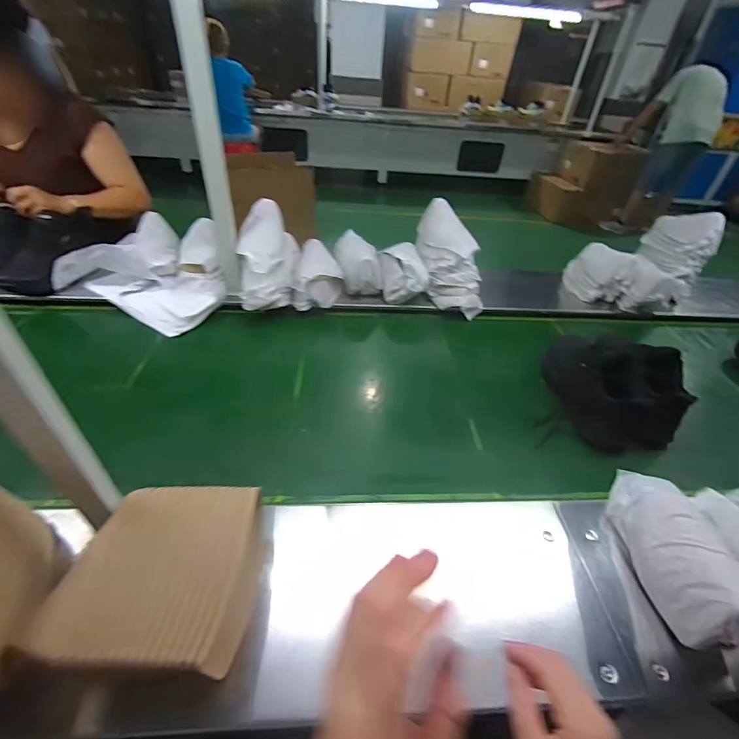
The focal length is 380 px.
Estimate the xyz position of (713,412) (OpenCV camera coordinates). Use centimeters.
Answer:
(74.5, 9.3, 81.5)

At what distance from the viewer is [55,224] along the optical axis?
91.5cm

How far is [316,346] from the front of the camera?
3.316ft

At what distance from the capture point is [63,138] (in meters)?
1.063

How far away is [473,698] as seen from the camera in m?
0.402

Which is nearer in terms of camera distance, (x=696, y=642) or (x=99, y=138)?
(x=696, y=642)

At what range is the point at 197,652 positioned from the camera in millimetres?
338

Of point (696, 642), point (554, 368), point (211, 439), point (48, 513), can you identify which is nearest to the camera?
point (696, 642)

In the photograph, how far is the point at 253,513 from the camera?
1.368ft

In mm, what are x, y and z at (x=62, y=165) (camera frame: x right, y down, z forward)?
(-892, -594, 1091)

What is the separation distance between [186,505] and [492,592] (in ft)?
1.241

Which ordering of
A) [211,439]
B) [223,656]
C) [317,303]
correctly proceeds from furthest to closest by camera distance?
[211,439] → [317,303] → [223,656]

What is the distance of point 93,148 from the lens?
40.87 inches

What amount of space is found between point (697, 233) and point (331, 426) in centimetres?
105.6

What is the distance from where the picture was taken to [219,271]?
36.86 inches

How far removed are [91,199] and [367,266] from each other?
821 millimetres

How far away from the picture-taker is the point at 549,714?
27.2 centimetres

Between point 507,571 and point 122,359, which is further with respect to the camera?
point 122,359

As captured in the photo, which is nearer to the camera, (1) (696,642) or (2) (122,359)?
(1) (696,642)

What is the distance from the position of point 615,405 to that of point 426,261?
52.3cm

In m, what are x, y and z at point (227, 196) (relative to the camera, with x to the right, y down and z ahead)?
(-0.320, -0.389, 0.844)

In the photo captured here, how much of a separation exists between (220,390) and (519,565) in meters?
0.838

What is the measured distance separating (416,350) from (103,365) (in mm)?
690
